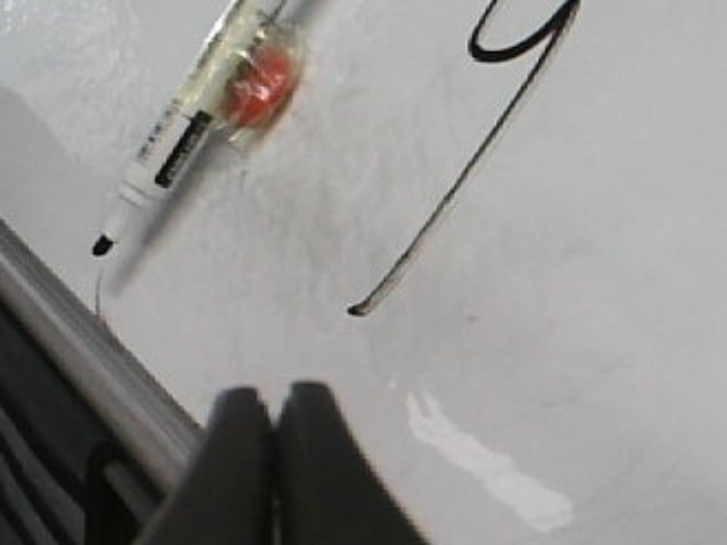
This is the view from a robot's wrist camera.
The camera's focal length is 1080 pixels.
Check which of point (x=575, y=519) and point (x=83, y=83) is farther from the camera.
point (x=83, y=83)
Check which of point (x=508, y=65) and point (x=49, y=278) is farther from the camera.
point (x=49, y=278)
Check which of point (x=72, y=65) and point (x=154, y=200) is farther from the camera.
point (x=72, y=65)
